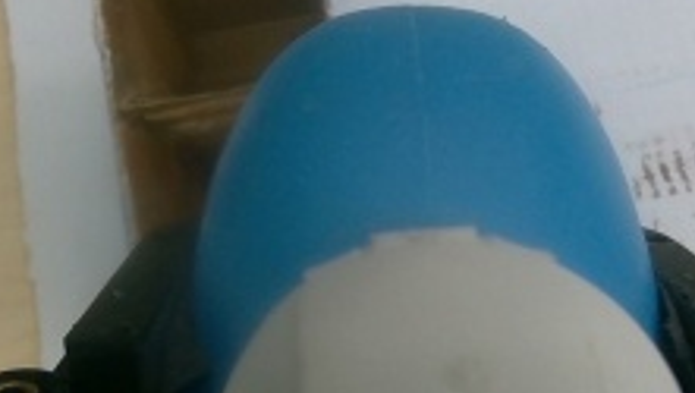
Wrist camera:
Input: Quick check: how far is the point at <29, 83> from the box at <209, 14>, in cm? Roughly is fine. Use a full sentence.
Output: The distance from the point at <29, 83> to the box at <209, 14> is 15 cm.
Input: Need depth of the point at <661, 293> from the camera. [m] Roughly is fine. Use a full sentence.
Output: Along the camera's viewing axis, the point at <661, 293> is 0.09 m out.
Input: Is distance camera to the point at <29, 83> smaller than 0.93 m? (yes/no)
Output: yes
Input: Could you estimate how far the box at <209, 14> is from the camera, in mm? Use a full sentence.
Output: Measured from the camera, the box at <209, 14> is 447 mm away.
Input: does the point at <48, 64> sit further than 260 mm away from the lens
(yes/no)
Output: yes
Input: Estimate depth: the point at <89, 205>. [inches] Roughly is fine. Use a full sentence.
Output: From the lens, the point at <89, 205> is about 19 in away.
